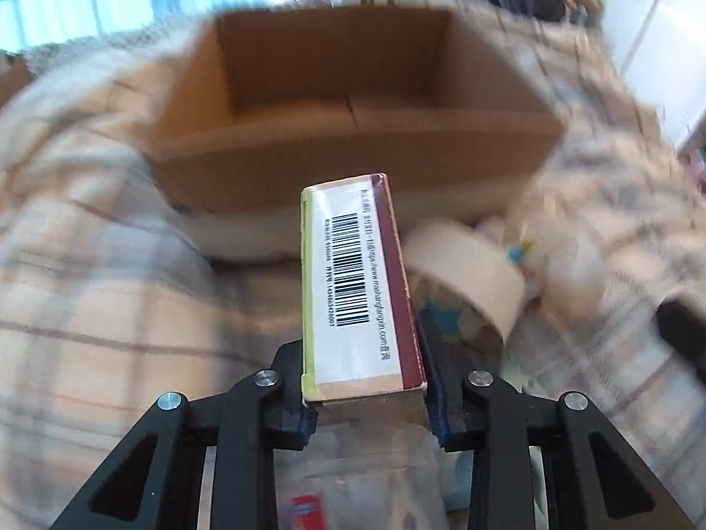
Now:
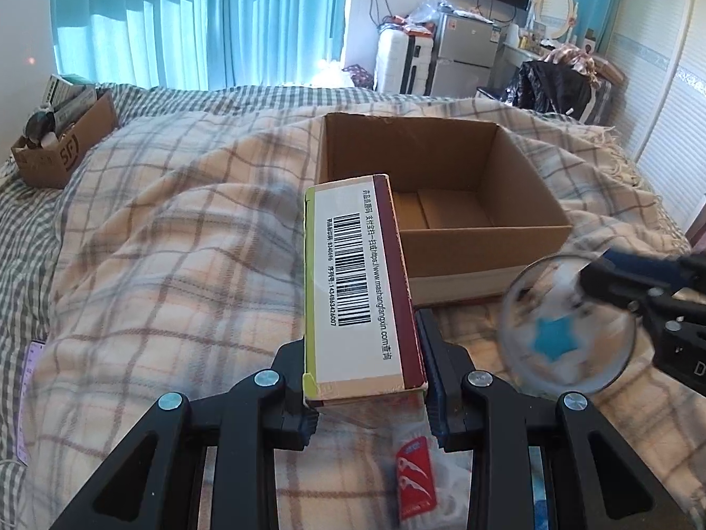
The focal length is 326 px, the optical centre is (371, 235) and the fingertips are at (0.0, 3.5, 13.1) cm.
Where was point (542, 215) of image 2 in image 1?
[520, 114]
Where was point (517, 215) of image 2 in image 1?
[482, 114]
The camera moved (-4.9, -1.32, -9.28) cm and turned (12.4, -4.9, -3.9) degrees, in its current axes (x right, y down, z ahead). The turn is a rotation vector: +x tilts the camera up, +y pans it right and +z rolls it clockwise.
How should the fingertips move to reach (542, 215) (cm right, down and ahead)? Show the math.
In image 1: (520, 114)
Lens distortion: too large to triangulate
Depth by eye ≈ 29.1 cm
Right of the camera ≈ 16.9 cm
Down from the camera ≈ -2.0 cm
Offset = (right, down, depth) − fingertips = (16.9, -2.0, 29.1) − (0.0, 3.5, 13.1) = (16.9, -5.5, 16.0) cm
Between the fingers? no
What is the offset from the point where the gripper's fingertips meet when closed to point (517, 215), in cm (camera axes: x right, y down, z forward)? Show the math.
In image 1: (482, 114)
Lens distortion: too large to triangulate
Depth by eye ≈ 33.7 cm
Right of the camera ≈ 16.3 cm
Down from the camera ≈ -2.2 cm
Offset = (right, down, depth) − fingertips = (16.3, -2.2, 33.7) − (0.0, 3.5, 13.1) = (16.3, -5.7, 20.6) cm
Between the fingers? no
